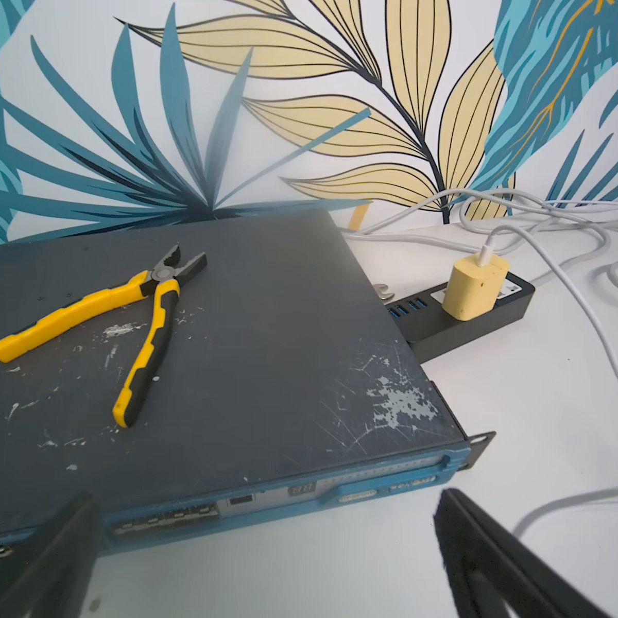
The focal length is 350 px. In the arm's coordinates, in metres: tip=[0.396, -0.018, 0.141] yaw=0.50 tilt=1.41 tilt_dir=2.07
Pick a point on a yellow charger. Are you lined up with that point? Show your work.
Yellow charger: pixel (474, 288)
Spot straight below the gripper: (270, 617)
Gap right in the picture ≈ 0.168 m
Gap up in the picture ≈ 0.190 m
Picture right, in the arm's axes = (cos(yaw), sin(yaw)) = (cos(0.50), sin(0.50)) = (0.878, 0.479)
Picture up, in the arm's axes = (-sin(yaw), cos(yaw)) = (-0.479, 0.878)
Move = gap right * picture right + gap up * picture up = 0.168 * (0.878, 0.479) + 0.190 * (-0.479, 0.878) = (0.056, 0.247) m
Goal = tip + move = (0.396, -0.018) + (0.056, 0.247) = (0.452, 0.229) m
Length of the move = sqrt(0.056^2 + 0.247^2) = 0.253 m
Lined up (within 0.02 m)? 0.253 >= 0.02, so no
